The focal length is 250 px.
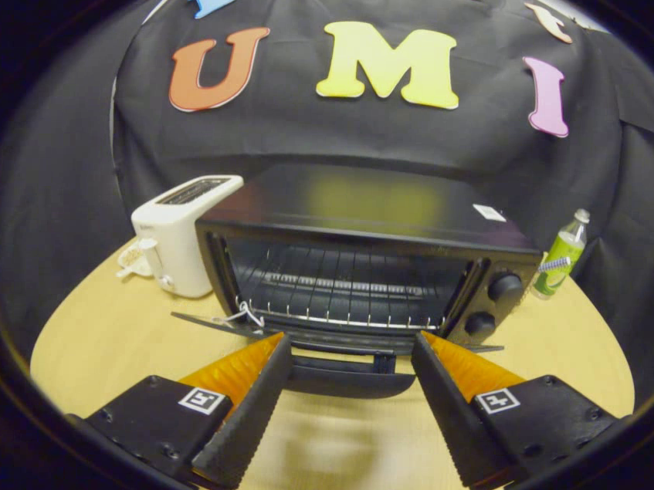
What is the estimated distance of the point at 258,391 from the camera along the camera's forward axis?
8.7cm

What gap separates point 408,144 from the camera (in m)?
0.501

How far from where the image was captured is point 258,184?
0.934ft

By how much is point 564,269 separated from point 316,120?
0.617 metres

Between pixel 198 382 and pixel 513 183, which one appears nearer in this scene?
pixel 198 382

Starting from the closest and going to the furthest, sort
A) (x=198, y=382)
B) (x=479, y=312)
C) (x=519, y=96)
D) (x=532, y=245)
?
(x=198, y=382)
(x=532, y=245)
(x=479, y=312)
(x=519, y=96)

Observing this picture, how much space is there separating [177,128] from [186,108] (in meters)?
0.068

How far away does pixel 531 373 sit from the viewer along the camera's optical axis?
19.8cm

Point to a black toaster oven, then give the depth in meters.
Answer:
(363, 207), 0.226 meters

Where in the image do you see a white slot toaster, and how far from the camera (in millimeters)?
[184, 231], 287 millimeters

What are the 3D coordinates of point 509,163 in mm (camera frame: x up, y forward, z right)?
(245, 476, 463)

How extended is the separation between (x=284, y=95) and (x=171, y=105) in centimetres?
35.5

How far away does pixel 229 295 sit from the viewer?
25.8 centimetres

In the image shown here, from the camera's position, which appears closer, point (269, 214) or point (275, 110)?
point (269, 214)

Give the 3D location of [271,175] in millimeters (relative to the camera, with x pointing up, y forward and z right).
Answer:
(108, 322, -78)

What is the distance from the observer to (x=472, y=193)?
29.9cm

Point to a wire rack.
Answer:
[340,303]

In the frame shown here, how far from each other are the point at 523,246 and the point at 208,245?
0.954 ft

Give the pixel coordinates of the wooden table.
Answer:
(107, 347)

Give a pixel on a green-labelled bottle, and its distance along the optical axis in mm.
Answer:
(560, 253), 279 mm

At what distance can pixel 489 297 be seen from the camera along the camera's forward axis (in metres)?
0.194

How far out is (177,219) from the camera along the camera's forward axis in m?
0.273
